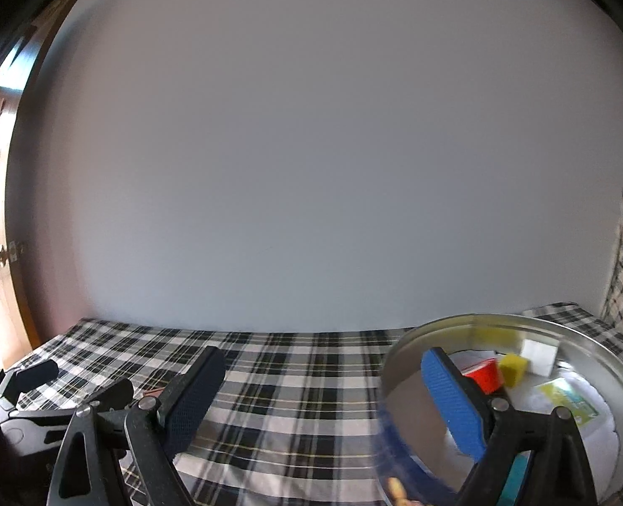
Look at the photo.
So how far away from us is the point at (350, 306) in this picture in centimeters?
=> 37.7 cm
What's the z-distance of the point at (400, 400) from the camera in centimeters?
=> 20.8 cm
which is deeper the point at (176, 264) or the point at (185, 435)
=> The point at (176, 264)
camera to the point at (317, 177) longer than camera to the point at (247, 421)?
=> Yes
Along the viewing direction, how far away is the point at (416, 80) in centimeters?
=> 30.5 cm
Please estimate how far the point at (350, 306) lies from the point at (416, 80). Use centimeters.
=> 36.7 cm
